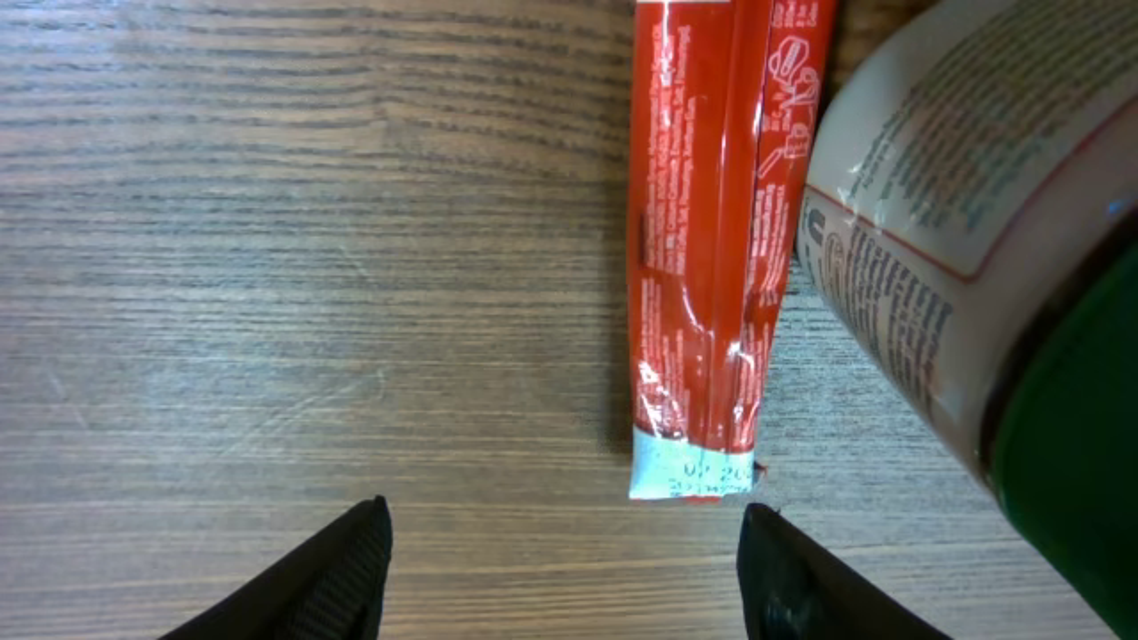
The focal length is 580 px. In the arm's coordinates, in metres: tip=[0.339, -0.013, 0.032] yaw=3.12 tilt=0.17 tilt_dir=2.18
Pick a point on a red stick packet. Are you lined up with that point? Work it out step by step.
Red stick packet: at (729, 63)
Where the gripper would land: (544, 367)
Gap right in the picture ≈ 0.030 m
Gap up in the picture ≈ 0.067 m
Picture right, in the arm's axes = (cos(yaw), sin(yaw)) = (cos(3.12), sin(3.12)) = (-1.000, 0.022)
Picture up, in the arm's axes = (-sin(yaw), cos(yaw)) = (-0.022, -1.000)
Move = gap right · picture right + gap up · picture up = 0.030 · (-1.000, 0.022) + 0.067 · (-0.022, -1.000) = (-0.031, -0.066) m
New position = tip + move = (0.339, -0.013) + (-0.031, -0.066) = (0.308, -0.079) m
Distance to move = √((-0.031)² + (-0.066)²) = 0.073 m
Lined up (within 0.02 m)? 0.073 ≥ 0.02, so no
